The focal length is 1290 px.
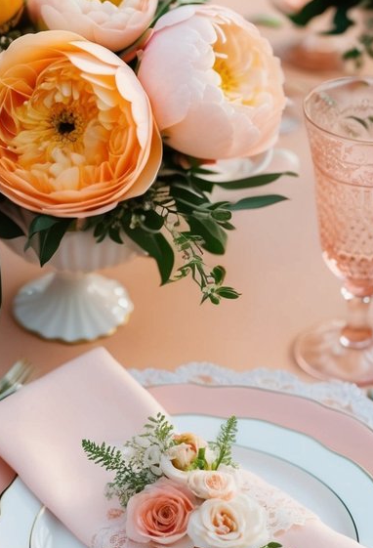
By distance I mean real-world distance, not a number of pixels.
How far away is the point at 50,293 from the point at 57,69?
0.96ft

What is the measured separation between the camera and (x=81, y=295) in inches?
48.2

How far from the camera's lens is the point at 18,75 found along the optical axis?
3.33 ft

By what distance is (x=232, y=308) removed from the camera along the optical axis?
1.26m

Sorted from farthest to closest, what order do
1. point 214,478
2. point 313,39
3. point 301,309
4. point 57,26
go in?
point 313,39 > point 301,309 > point 57,26 > point 214,478

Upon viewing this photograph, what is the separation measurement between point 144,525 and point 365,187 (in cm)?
36

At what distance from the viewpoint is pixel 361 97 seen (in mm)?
1167

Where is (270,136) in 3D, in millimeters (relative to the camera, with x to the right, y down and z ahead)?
(72, -117, 1093)

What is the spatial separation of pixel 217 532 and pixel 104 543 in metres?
0.09

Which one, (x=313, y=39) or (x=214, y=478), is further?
(x=313, y=39)

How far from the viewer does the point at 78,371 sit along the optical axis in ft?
3.46

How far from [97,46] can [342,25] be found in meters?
0.52

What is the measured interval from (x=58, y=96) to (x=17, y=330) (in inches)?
11.9

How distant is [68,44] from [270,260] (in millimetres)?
404

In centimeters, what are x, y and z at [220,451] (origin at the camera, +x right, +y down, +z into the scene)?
(2, 13, 92)

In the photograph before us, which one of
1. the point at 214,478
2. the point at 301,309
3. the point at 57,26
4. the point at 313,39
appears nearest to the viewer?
the point at 214,478

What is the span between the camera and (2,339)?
1.22 metres

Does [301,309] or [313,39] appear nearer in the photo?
[301,309]

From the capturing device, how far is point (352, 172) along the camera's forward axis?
1.09 meters

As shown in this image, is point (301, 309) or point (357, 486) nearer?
point (357, 486)

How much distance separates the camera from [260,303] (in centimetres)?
126

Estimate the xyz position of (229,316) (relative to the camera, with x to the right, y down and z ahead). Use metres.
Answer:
(0.04, 0.04, 1.24)

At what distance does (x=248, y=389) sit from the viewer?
3.56 ft
